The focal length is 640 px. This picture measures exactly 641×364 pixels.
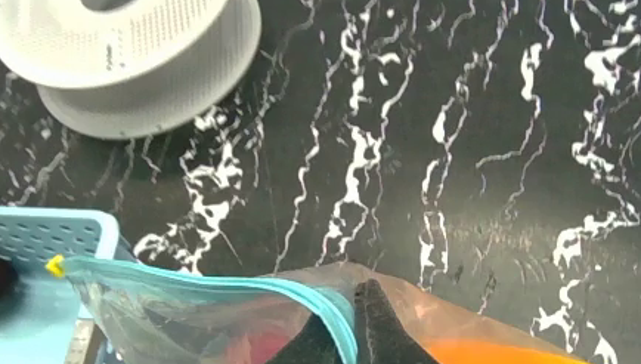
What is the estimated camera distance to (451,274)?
0.408 m

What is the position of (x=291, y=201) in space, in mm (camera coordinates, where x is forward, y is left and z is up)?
(458, 20, -15)

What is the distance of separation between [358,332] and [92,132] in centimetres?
45.3

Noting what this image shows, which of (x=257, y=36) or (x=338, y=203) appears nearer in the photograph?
(x=338, y=203)

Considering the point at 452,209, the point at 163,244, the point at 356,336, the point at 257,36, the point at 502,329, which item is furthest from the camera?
the point at 257,36

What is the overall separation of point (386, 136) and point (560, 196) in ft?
0.428

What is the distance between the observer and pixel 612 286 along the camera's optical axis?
0.384 meters

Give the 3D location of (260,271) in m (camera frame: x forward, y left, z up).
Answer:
(0.437, 0.040, -0.061)

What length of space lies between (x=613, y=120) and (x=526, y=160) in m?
0.070

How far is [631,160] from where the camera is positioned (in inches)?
16.71

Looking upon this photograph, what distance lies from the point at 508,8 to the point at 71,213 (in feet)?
1.179

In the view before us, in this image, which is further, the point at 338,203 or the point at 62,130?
the point at 62,130

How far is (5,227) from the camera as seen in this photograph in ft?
1.339

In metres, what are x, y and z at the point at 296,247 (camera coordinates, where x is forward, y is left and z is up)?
(0.440, 0.016, -0.045)

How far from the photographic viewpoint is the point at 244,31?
0.542 metres

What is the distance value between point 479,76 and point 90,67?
283 mm

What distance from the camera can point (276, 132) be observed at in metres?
0.492

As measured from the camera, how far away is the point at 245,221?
458 millimetres

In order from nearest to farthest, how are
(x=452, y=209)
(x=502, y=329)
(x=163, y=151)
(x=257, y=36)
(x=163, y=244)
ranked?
(x=502, y=329)
(x=452, y=209)
(x=163, y=244)
(x=163, y=151)
(x=257, y=36)

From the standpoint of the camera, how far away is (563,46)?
482 mm

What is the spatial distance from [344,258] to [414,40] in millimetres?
192

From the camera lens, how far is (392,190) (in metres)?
0.447

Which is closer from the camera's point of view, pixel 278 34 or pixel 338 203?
pixel 338 203
